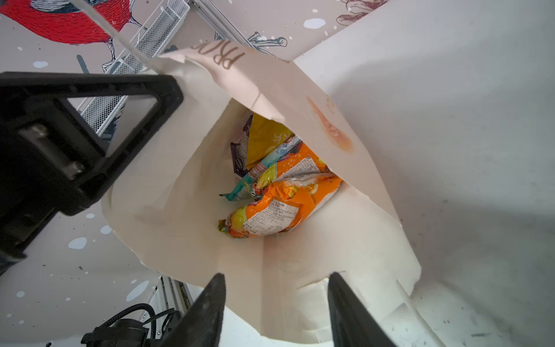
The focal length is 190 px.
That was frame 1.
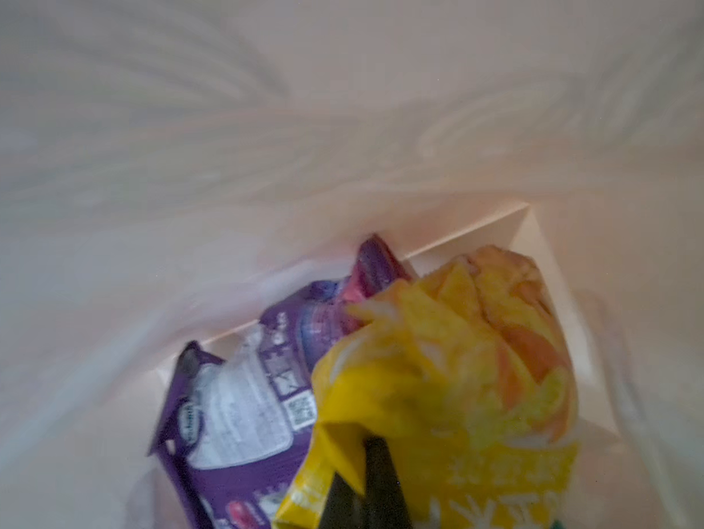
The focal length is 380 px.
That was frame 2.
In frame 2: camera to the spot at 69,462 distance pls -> 312 mm.
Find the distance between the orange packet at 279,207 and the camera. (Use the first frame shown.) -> 209 mm.
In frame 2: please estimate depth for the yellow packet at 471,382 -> 93 mm.
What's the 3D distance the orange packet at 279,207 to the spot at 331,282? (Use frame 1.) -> 124 mm.
